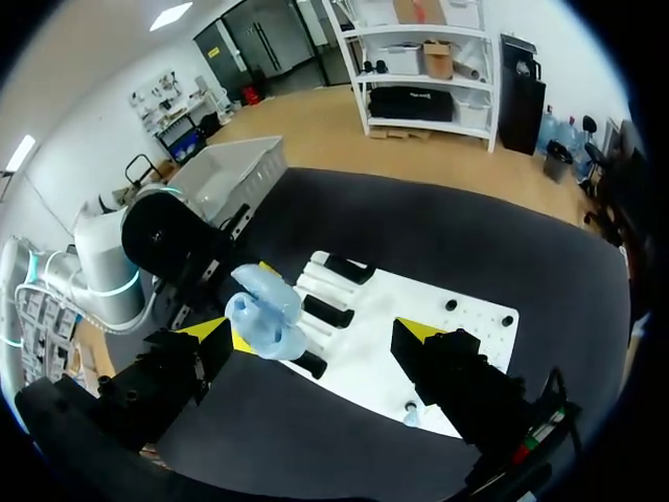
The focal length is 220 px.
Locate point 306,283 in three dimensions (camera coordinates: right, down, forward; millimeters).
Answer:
(-18, 53, 294)

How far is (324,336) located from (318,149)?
1.895m

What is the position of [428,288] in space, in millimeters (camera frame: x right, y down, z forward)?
(129, 53, 241)

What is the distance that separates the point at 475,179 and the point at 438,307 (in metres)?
1.414

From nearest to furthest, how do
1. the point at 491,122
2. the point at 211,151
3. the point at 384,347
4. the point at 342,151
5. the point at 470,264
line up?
the point at 384,347, the point at 470,264, the point at 211,151, the point at 491,122, the point at 342,151

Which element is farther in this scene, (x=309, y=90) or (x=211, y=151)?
(x=309, y=90)

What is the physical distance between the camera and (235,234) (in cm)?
19.3

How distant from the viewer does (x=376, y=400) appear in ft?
0.615

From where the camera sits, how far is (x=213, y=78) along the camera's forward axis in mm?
3204

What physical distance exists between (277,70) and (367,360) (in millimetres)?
4234

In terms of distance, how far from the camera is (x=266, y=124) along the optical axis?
2666 mm

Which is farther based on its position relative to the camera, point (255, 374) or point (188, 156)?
point (188, 156)

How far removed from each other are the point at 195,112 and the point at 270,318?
15.008 feet

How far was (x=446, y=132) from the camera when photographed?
5.009 feet

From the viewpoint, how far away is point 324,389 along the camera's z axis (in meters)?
0.214

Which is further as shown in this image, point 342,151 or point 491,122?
point 342,151

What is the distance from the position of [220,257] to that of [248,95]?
4.472 meters

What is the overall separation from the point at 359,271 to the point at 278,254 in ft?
0.465

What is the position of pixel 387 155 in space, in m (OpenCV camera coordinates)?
(0.516, -0.687, 1.563)

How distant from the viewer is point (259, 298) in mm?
113

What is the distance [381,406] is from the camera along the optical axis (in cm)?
18.2

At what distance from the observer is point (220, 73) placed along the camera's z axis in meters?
3.144

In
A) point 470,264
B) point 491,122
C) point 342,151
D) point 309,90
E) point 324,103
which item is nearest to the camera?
point 470,264
